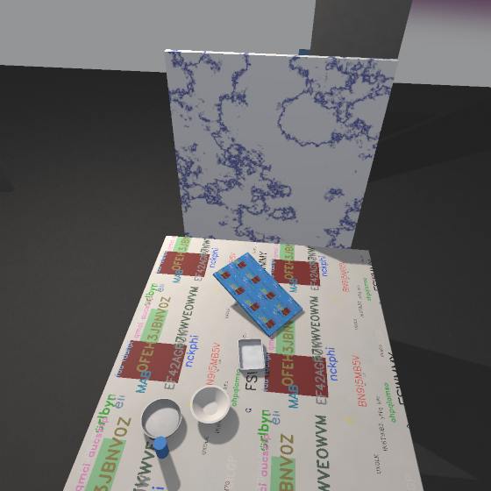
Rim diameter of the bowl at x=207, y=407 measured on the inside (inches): 3.0
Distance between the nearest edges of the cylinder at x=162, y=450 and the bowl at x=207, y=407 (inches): 2.8
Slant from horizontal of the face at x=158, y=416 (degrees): 0
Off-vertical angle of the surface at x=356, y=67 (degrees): 0
